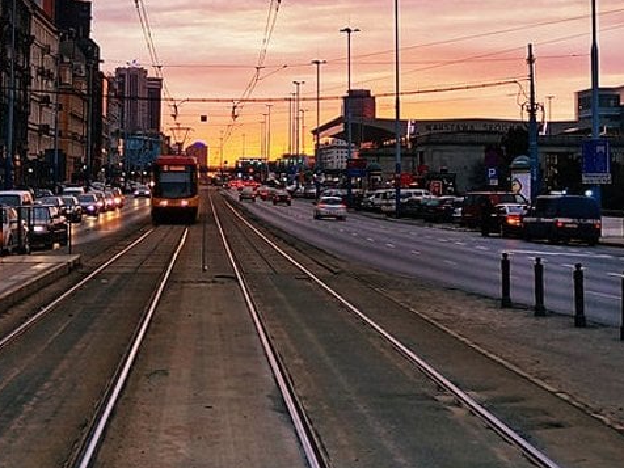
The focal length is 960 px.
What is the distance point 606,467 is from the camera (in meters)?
7.10

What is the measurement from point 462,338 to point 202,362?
4141mm

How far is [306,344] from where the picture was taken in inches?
513

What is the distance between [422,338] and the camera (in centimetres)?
1367

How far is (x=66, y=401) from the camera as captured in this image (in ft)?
29.9

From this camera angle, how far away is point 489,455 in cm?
738

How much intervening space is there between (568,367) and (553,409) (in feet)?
8.20

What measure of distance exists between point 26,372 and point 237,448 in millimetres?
4075

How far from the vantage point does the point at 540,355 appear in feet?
40.6

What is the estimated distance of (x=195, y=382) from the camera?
10184 millimetres

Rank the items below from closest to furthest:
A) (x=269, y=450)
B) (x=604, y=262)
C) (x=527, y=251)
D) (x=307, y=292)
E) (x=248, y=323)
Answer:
(x=269, y=450)
(x=248, y=323)
(x=307, y=292)
(x=604, y=262)
(x=527, y=251)

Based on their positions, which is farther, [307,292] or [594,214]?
[594,214]

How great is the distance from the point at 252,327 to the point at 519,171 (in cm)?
4083

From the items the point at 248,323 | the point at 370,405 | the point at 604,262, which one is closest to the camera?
the point at 370,405

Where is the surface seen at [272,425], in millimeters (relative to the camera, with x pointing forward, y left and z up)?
(8247, 346, -1639)

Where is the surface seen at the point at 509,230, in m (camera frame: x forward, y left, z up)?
(46.71, -9.46, 0.19)

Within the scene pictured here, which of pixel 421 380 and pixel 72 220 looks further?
pixel 72 220

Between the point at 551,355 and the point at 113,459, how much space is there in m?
6.95

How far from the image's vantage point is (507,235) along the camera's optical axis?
47158 mm

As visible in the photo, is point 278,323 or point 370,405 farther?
point 278,323

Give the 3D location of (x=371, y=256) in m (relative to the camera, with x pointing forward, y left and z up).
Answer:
(32.52, -2.00, -0.75)

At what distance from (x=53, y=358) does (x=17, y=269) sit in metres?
11.4

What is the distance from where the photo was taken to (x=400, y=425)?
8.31 meters
